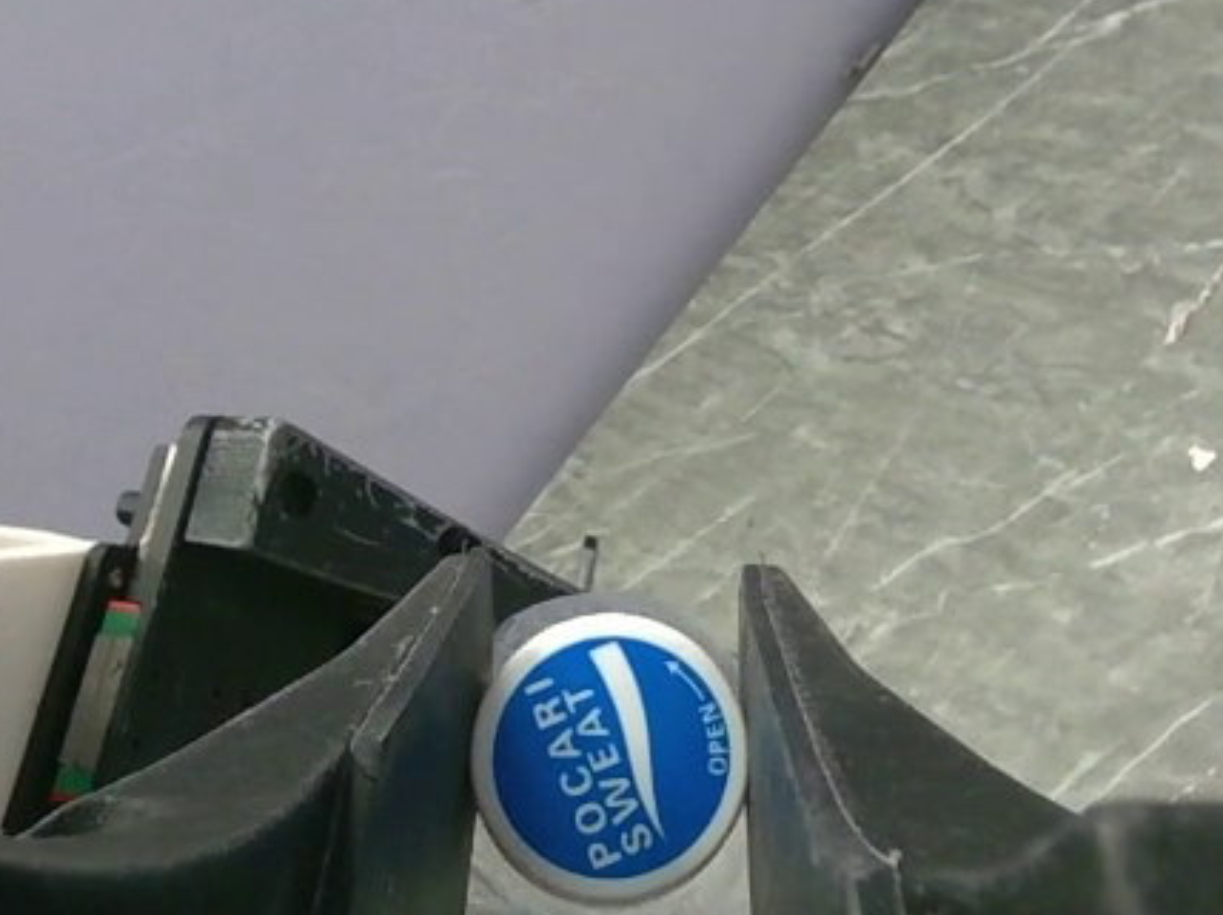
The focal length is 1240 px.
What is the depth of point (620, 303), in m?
0.766
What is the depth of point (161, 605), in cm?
18.2
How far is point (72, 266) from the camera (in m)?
0.556
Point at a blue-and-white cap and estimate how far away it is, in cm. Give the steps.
Position in the image: (611, 714)
Endpoints: (610, 614), (610, 902)
Size in the image = 902 - 614 = 288 px
Physical size: about 2.8 cm
Distance from the camera = focal length * physical size / size in the image = 1240 * 2.8 / 288 = 12.1 cm
